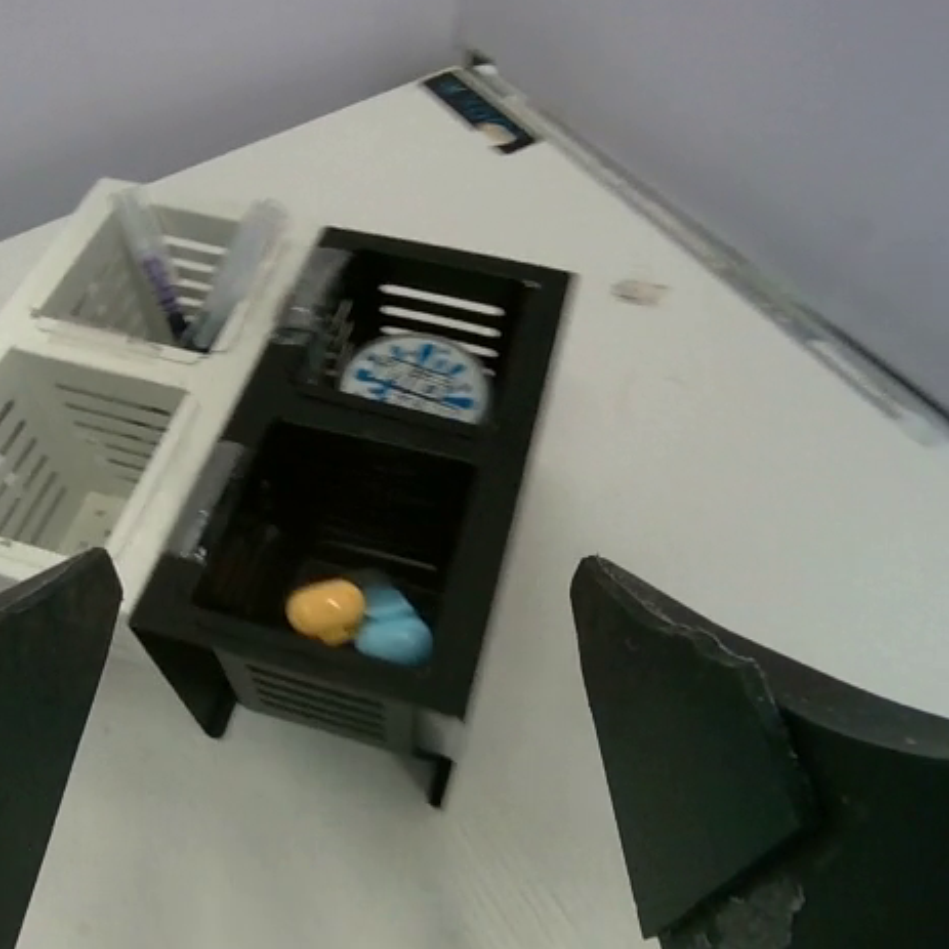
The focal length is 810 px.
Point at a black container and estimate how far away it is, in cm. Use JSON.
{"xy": [326, 484], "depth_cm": 30.9}
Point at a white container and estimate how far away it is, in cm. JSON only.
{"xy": [68, 439], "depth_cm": 35.0}
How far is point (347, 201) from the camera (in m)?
0.545
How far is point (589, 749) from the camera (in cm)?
35.0
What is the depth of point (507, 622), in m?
0.382
